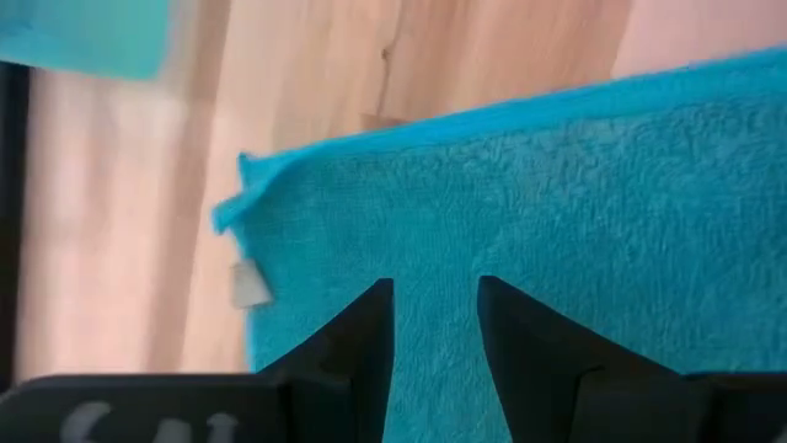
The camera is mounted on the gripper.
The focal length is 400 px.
measured fingertip distance to the translucent teal basket @ (100, 37) ... 0.206m
alignment offset from the gripper axis to the blue towel @ (597, 192) ... 0.047m right; 0.025m up
the blue towel @ (597, 192) depth estimate ... 0.114m
